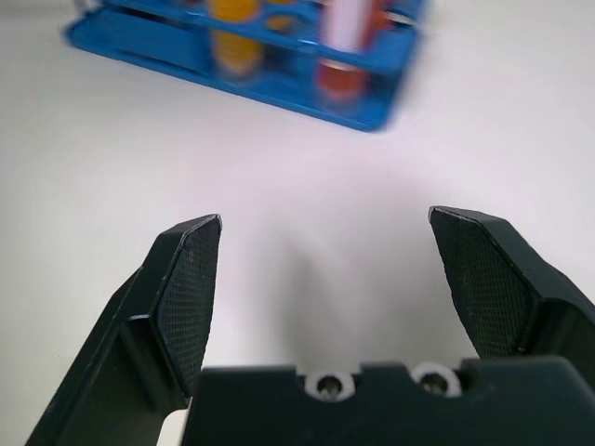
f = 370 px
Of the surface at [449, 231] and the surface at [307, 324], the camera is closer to the surface at [449, 231].
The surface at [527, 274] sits 2.6 inches from the camera.
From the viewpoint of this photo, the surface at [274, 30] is 7.8 inches away.
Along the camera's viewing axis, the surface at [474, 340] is 3.2 inches out.
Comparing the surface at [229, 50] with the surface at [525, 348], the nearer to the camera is the surface at [525, 348].
